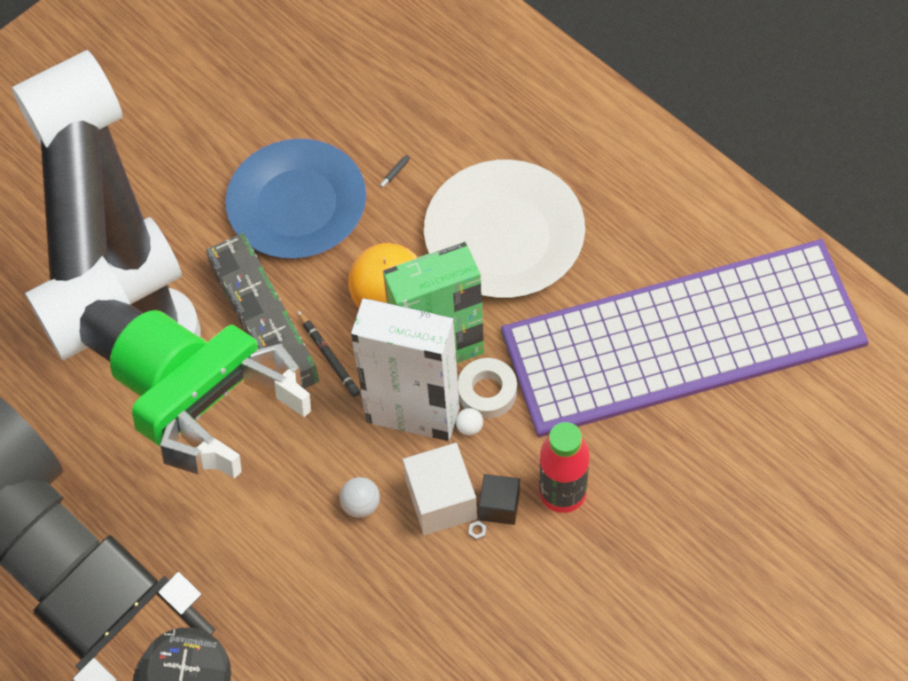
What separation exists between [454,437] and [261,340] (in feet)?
0.733

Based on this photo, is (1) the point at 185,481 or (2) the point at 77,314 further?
(1) the point at 185,481

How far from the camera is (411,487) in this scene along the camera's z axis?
1821 millimetres

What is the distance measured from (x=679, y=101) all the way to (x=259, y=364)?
4.809 feet

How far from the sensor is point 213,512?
6.143 feet

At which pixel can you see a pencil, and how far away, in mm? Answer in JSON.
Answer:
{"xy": [330, 356], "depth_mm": 1940}

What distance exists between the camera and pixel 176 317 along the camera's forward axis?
192.3cm

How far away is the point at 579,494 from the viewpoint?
1.830 m

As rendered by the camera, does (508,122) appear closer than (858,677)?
No

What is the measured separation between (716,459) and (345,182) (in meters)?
0.509

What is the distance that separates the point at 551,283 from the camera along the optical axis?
1.958 meters

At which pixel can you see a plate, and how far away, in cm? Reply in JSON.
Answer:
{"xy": [509, 224], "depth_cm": 201.4}

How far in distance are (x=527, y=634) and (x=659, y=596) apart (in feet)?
0.442

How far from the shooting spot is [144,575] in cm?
155.5

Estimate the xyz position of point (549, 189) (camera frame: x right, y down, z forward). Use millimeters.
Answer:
(103, -164, 2020)

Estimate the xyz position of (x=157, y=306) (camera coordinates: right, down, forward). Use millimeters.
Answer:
(-298, -34, 1869)

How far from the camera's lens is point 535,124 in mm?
2079

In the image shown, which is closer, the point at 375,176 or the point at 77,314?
the point at 77,314

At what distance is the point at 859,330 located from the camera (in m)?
1.929
